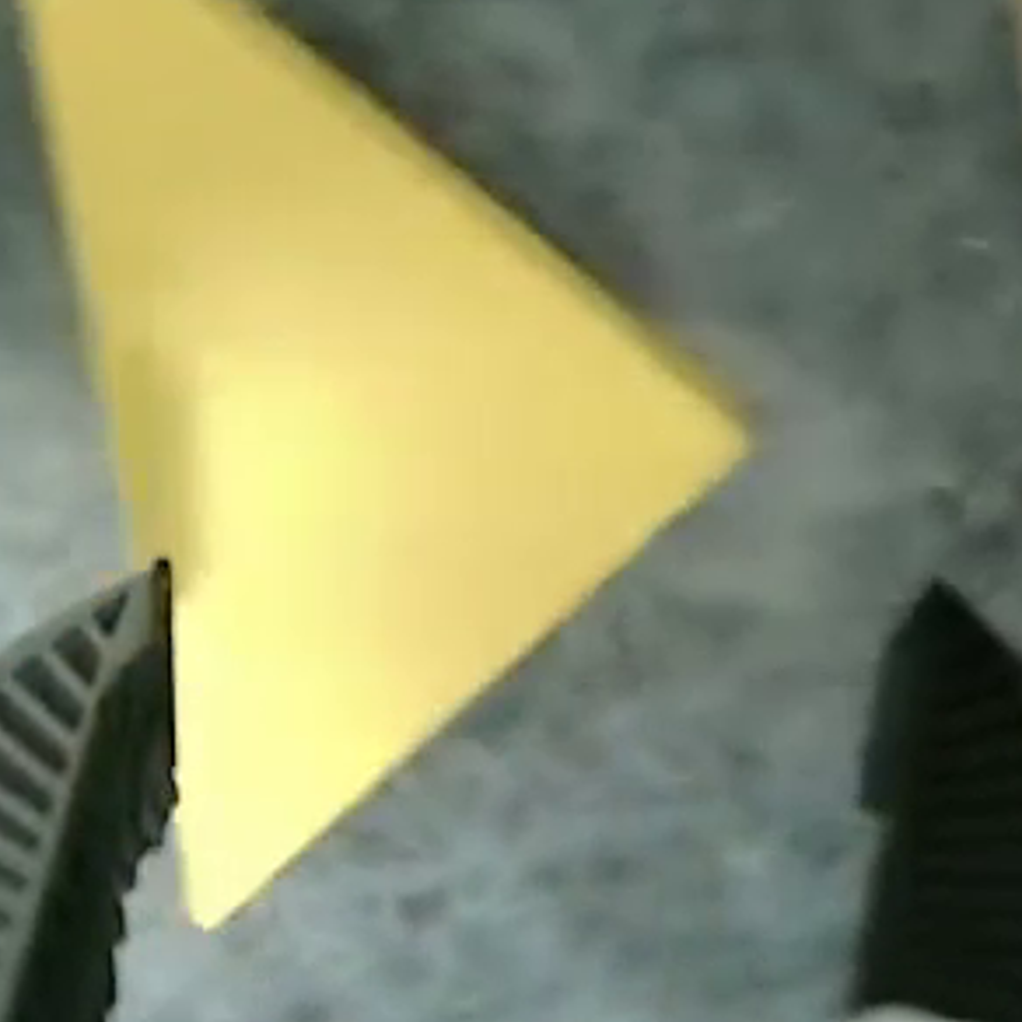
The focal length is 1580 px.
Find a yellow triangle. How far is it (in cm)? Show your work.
Location: (397, 435)
Opposite edges: (102, 386), (601, 293)
Size in the image = sqrt((601 - 102)^2 + (386 - 293)^2) = 508 px
Physical size: about 3.8 cm
Distance = focal length * physical size / size in the image = 1580 * 3.8 / 508 = 11.8 cm
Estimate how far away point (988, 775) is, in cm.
9.8
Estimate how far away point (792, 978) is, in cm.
16.7
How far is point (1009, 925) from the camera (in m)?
0.09
